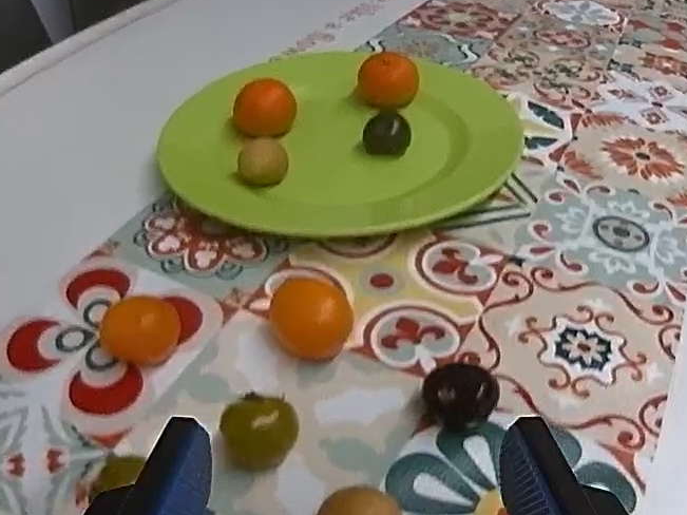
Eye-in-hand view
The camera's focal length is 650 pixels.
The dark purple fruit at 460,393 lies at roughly 23.3cm from the camera.
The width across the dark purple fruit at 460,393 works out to 2.8cm.
